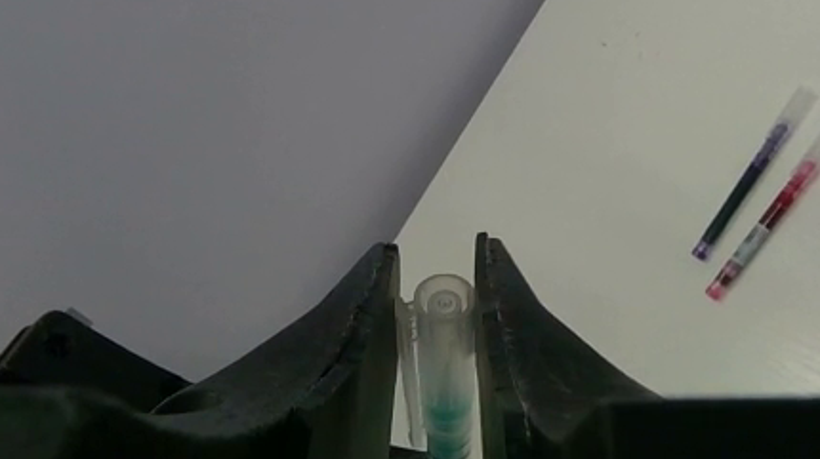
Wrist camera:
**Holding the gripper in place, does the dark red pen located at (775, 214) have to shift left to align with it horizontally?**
Yes

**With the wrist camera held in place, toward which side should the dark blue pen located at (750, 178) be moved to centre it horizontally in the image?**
left

